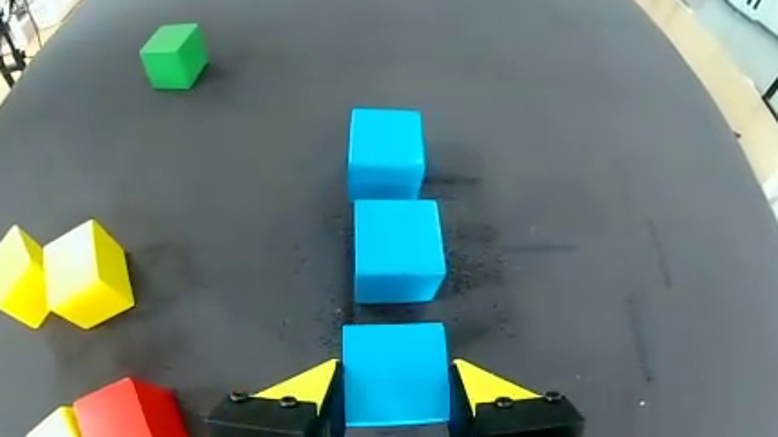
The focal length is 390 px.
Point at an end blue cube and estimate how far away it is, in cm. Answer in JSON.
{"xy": [385, 149], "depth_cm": 14.6}
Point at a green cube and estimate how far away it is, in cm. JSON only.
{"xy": [175, 57], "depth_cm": 17.3}
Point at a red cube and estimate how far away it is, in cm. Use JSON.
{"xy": [131, 421], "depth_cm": 8.3}
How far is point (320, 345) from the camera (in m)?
0.132
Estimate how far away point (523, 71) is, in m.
0.227
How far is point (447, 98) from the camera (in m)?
0.203
